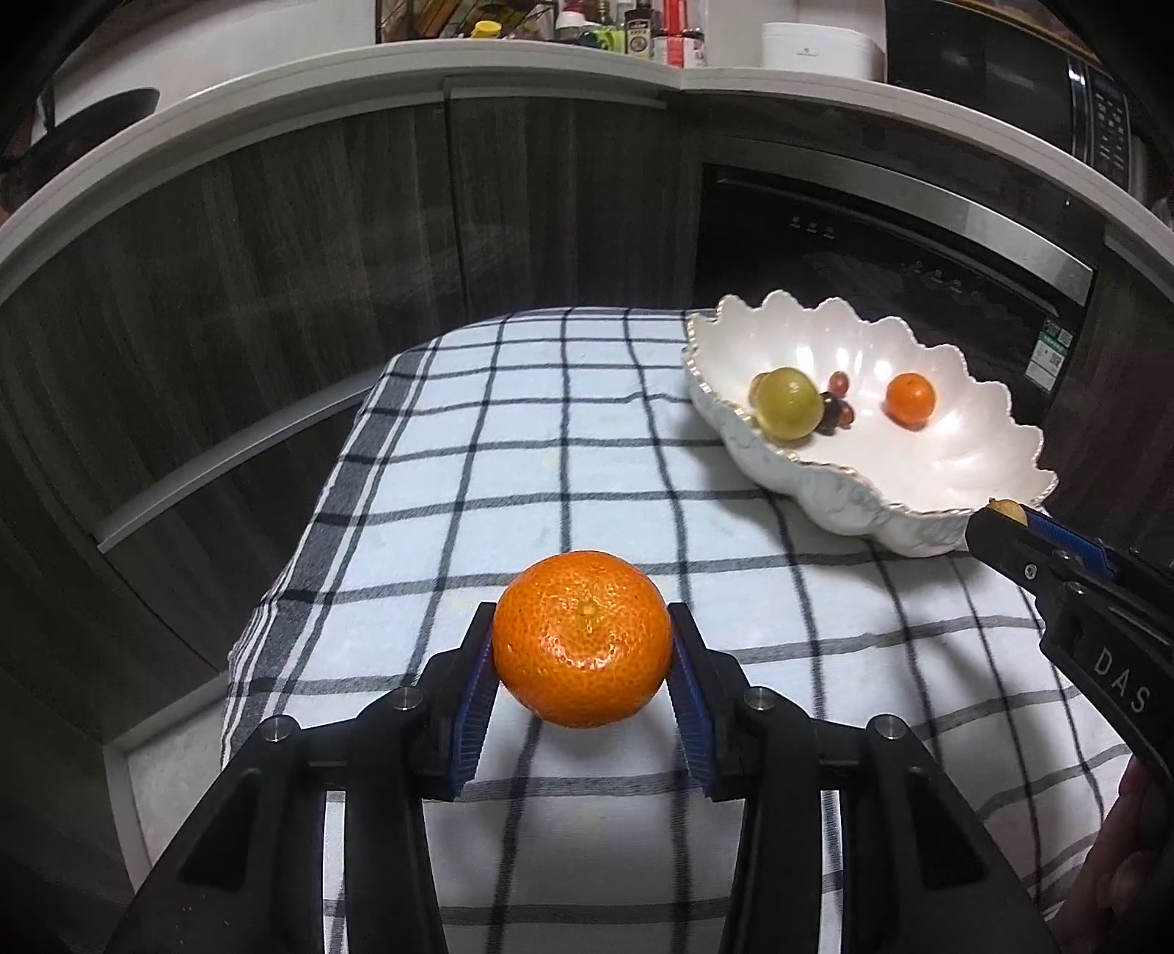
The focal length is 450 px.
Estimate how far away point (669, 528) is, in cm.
24.3
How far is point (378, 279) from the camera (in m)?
0.429
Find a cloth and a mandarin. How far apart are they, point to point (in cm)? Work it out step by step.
Cloth: at (503, 445), depth ≈ 29.3 cm
Mandarin: at (580, 624), depth ≈ 9.3 cm
Difference across the image ≈ 8.0 cm
Depth difference = 29.3 − 9.3 = 20.0 cm
Total distance = √(difference across the image² + depth difference²) = √(8.0² + 20.0²) = 21.5 cm
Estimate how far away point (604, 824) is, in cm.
13.3
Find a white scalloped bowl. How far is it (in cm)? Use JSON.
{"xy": [886, 481], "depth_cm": 25.5}
